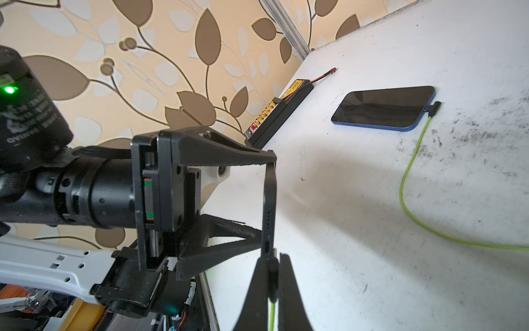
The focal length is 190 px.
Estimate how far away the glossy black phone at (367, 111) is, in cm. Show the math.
Real size: about 14.6 cm
Edges: (333, 114), (425, 107)
Size in pixels = sqrt((425 - 333)^2 + (114 - 107)^2) = 92 px
Depth = focal length * real size / size in pixels = 190 * 14.6 / 92 = 30.2 cm
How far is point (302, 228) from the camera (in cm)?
27.9
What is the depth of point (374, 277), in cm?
18.6
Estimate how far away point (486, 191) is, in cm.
16.5
